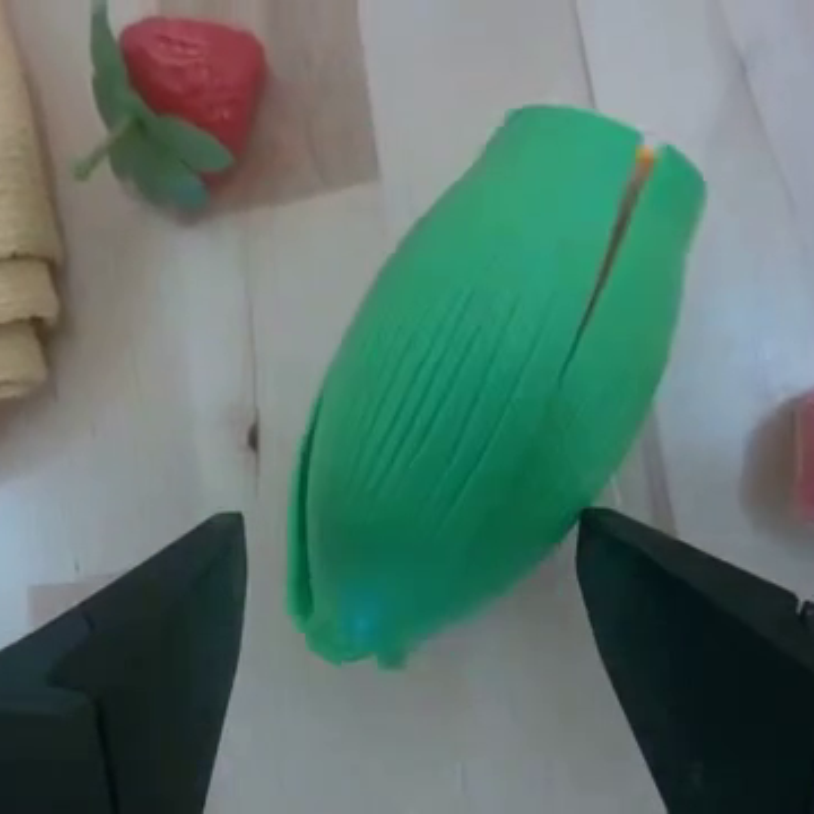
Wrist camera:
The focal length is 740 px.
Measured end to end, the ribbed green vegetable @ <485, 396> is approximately 8.8 cm.
